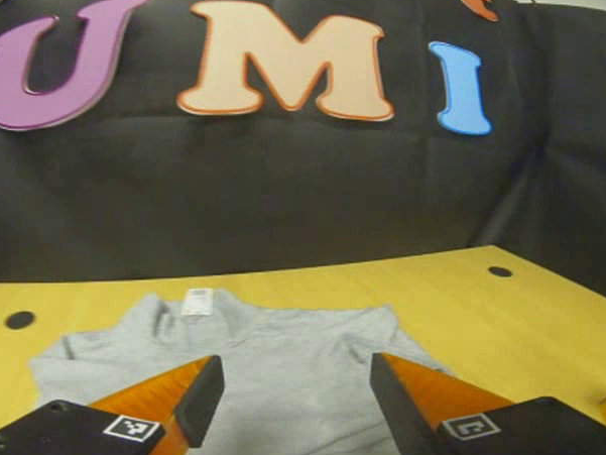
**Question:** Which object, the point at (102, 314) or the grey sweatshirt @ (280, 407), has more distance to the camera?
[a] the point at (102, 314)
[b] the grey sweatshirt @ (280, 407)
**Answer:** [a] the point at (102, 314)

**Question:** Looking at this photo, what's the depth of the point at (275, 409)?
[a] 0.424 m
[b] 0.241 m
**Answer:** [b] 0.241 m

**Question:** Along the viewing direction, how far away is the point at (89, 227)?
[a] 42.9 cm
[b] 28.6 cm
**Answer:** [a] 42.9 cm

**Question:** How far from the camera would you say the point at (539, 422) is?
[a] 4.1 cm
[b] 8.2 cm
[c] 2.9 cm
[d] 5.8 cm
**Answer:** [d] 5.8 cm

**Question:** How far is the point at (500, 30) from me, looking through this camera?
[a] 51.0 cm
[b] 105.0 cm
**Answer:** [a] 51.0 cm

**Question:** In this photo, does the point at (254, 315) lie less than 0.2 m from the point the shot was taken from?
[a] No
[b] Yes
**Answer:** [a] No

